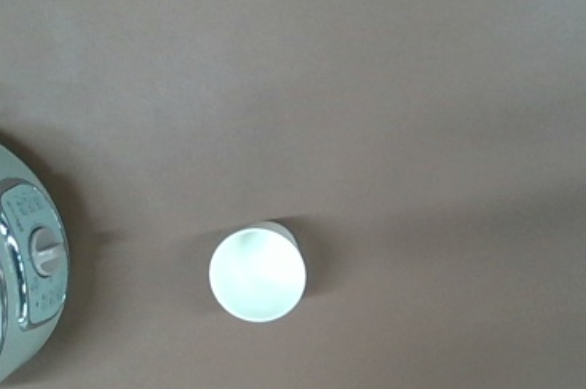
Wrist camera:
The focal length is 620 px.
**Question:** need width of the white cup
(in cm) Format: JSON
**Answer:** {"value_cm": 7.7}

